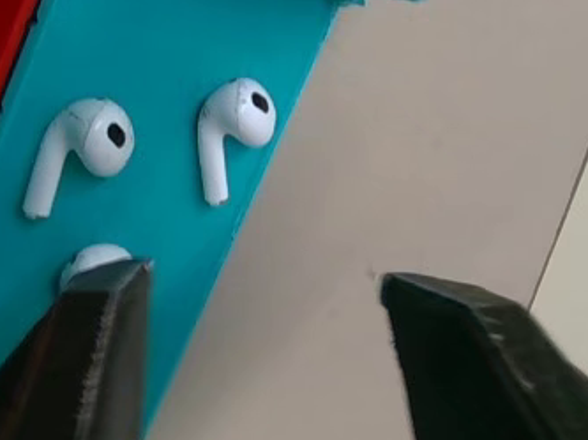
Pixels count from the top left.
> Say the depth of the surface at [223, 269].
The distance from the camera to the surface at [223, 269] is 17.5 cm.
> the depth at the surface at [62, 212]?
The depth of the surface at [62, 212] is 13.4 cm.
> Could you estimate how far the surface at [29, 78] is from the camera?
The surface at [29, 78] appears at a camera distance of 11.7 cm.
> Check if the surface at [92, 285] is closer to camera than the surface at [101, 400]. Write 1 for yes and 0 for no.
0
> need distance the surface at [101, 400] to the surface at [159, 101]
distance from the surface at [101, 400] to the surface at [159, 101] is roughly 8.8 cm
> Compute the depth of the surface at [159, 101] in camera coordinates.
The distance between the lens and the surface at [159, 101] is 14.1 cm.
> Report the depth value at the surface at [207, 144].
The distance from the camera to the surface at [207, 144] is 14.9 cm.
